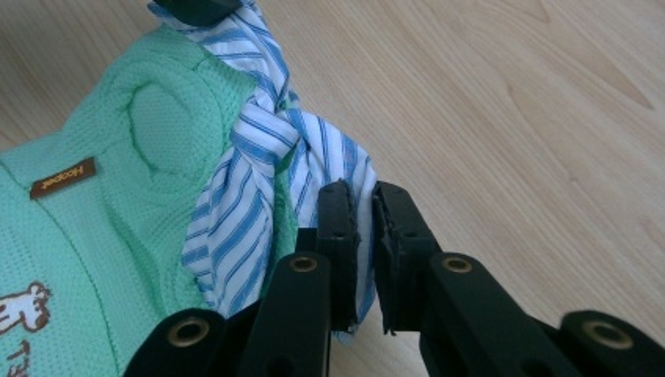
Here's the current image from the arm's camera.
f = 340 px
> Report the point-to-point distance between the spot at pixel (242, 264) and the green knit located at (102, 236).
approx. 3.9 inches
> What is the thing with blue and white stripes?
It is a strip of fabric, like a tie or ribbon, tied in a knot.
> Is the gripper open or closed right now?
Mostly closed, pinching fabric
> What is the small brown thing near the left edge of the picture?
It is a brown fabric label with lettering on it, attached to a piece of clothing.
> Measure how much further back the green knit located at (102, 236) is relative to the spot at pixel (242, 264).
approx. 2.3 inches
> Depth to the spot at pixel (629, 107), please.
approx. 7.0 inches
